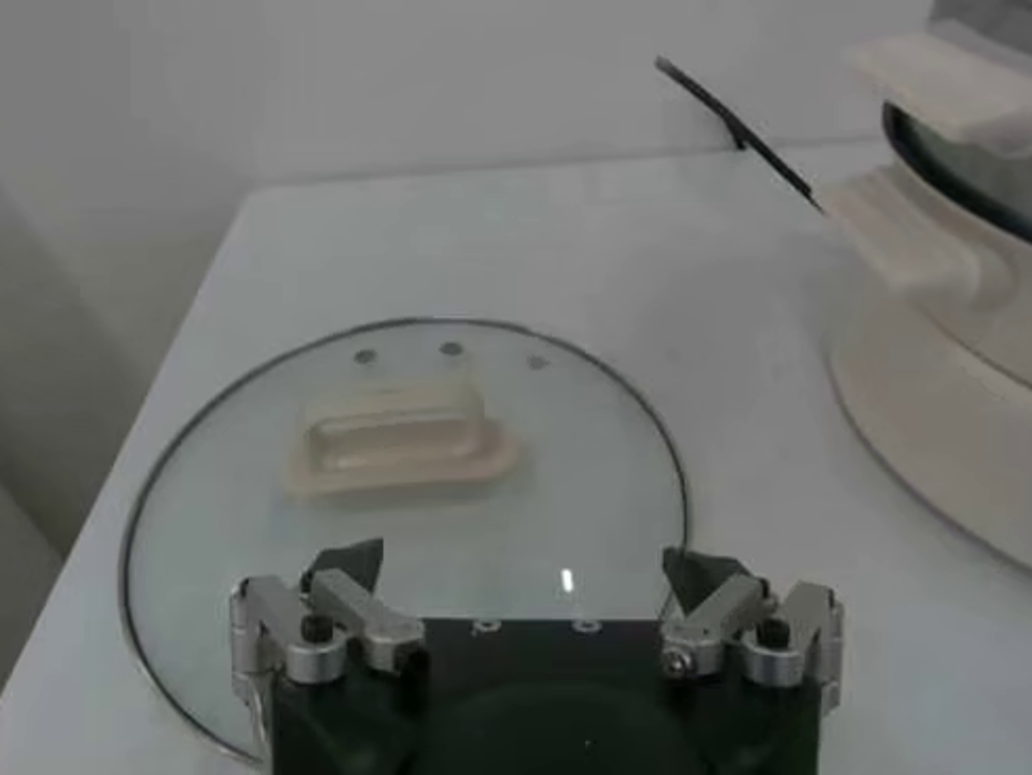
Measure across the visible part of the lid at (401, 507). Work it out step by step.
Real size ≈ 28.5 cm
Edge pixels: (121, 604), (657, 420)
Size in the image = √((657 − 121)² + (604 − 420)²) = 567 px
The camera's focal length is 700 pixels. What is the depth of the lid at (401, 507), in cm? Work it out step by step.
Depth = focal length × real size ÷ size in the image = 700 × 28.5 ÷ 567 = 35.2 cm
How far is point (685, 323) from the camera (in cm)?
45.6
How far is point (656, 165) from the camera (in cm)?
62.4
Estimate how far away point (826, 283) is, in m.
0.479
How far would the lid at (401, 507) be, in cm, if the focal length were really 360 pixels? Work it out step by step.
Depth = focal length × real size ÷ size in the image = 360 × 28.5 ÷ 567 = 18.1 cm
